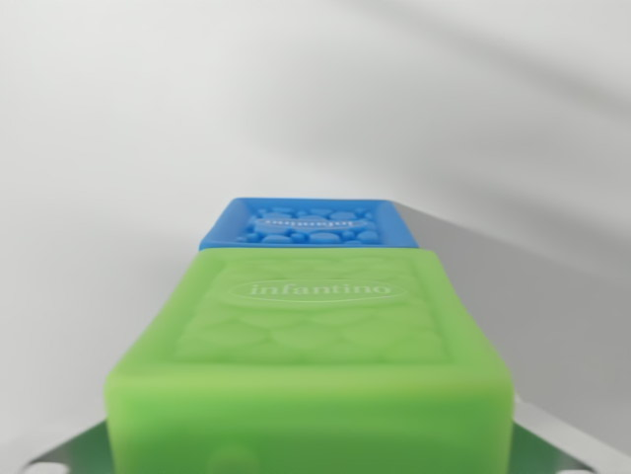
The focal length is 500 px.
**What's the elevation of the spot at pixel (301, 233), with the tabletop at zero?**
~3.4cm

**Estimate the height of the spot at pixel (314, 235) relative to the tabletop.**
~3.6cm

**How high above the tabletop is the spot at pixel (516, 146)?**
~0.0cm

